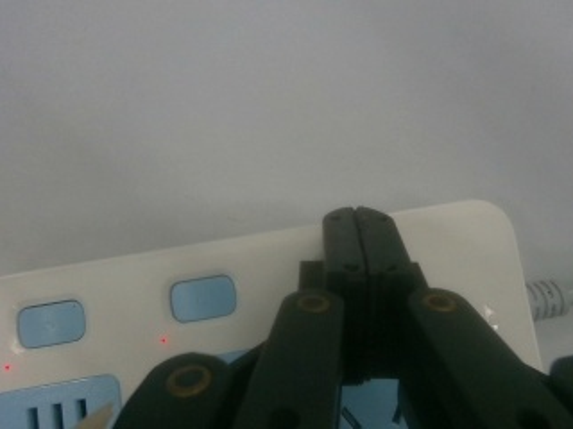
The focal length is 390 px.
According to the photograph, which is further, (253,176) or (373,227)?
(253,176)

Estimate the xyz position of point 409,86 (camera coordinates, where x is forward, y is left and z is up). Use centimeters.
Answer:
(14.4, -4.7, 4.9)

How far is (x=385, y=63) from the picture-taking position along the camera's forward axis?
146 millimetres

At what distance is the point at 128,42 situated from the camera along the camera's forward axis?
0.496 feet

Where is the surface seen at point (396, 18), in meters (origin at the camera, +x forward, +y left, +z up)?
(0.147, -0.043, 0.076)

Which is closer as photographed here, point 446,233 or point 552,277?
point 446,233

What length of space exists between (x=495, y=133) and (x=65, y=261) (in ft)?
0.541

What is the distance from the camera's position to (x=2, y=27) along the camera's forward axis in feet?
0.504

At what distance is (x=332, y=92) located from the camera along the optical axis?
14.6 cm

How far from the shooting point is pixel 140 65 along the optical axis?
5.90 inches

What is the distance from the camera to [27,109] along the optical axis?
150 millimetres

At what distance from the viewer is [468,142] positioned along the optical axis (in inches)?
5.58

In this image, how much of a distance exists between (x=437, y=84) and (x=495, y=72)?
0.023 metres

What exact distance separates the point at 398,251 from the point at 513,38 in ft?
0.390

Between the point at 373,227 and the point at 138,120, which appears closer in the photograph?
the point at 373,227

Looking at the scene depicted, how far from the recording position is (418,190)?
141 millimetres

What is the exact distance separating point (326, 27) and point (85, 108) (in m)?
0.095

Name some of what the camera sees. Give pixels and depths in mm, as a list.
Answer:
- cream casing (443, 242): 110 mm
